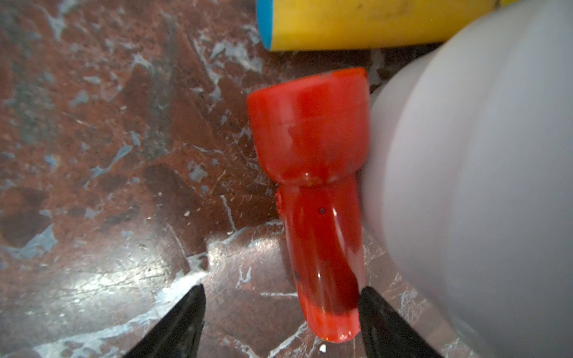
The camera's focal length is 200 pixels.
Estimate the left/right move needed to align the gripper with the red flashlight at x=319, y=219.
right by 1.5 centimeters
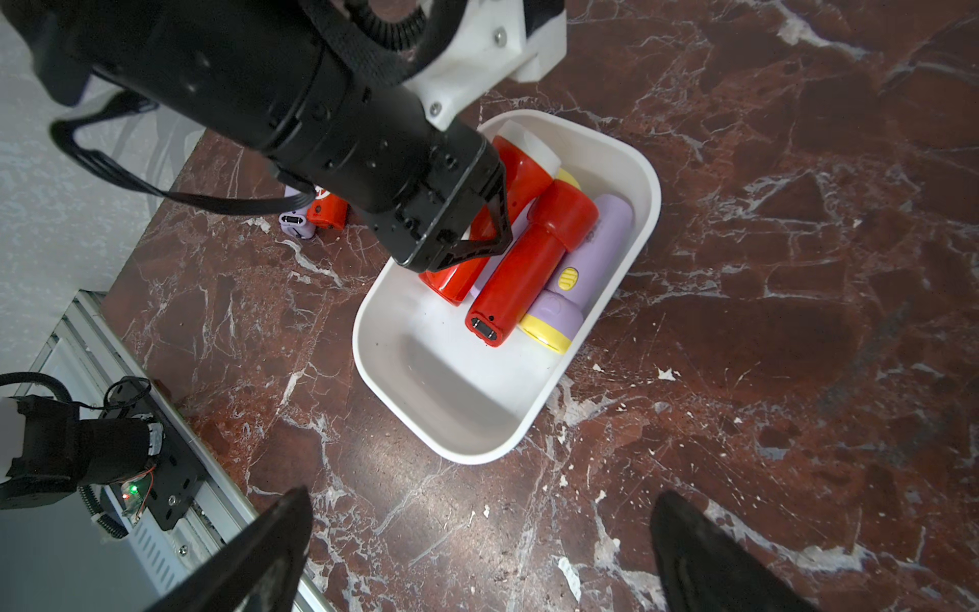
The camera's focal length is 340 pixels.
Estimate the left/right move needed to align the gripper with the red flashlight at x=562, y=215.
right by 5.9 centimeters
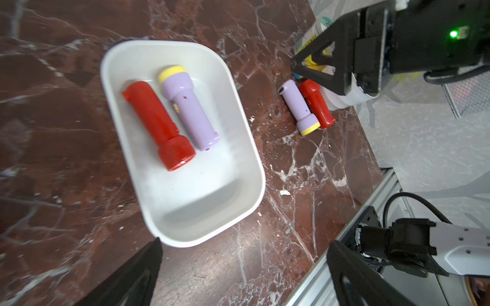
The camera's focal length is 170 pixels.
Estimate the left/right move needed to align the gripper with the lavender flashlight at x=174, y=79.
left by 10.0 centimeters
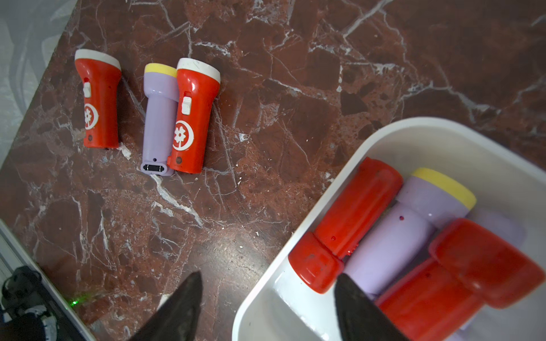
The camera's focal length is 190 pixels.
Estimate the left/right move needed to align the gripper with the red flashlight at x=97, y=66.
left by 22.2 centimeters
